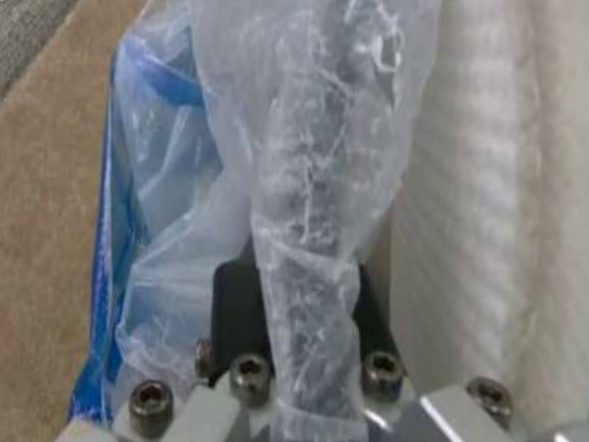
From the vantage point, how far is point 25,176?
1.281ft

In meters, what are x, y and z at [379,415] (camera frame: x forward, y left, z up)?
(0.100, -0.017, -0.029)

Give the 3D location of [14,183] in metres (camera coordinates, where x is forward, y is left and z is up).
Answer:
(0.385, 0.231, 0.024)

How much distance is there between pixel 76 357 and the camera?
0.347 meters

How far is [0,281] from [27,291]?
0.85 inches

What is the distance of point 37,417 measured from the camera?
32.2 cm

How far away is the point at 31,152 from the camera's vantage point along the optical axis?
402 mm

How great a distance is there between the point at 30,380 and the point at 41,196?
0.119 m

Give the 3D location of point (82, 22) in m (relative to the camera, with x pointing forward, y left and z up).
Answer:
(0.474, 0.209, 0.147)

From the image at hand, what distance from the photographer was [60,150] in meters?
0.411

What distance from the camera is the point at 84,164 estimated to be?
411 millimetres

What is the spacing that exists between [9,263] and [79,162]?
3.48 inches

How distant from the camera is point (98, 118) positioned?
1.424 feet

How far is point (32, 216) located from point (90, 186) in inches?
1.98

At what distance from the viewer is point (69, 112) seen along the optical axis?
42.8 centimetres

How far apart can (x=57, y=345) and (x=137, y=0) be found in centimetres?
29.0

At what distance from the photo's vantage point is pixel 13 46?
0.440m

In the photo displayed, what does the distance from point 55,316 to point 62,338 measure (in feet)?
0.047
